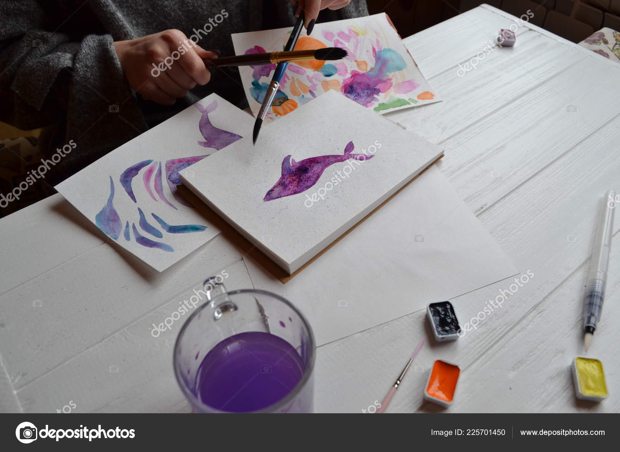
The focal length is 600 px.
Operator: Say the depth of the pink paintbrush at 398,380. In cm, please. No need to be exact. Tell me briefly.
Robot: 36 cm or so.
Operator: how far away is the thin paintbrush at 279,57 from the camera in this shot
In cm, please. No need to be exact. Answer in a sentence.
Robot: Its depth is about 51 cm.
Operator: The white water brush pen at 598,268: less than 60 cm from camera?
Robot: Yes.
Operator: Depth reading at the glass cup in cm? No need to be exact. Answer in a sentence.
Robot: It's roughly 34 cm from the lens.
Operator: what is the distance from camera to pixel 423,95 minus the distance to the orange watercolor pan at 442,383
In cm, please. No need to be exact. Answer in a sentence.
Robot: My estimate is 20 cm.
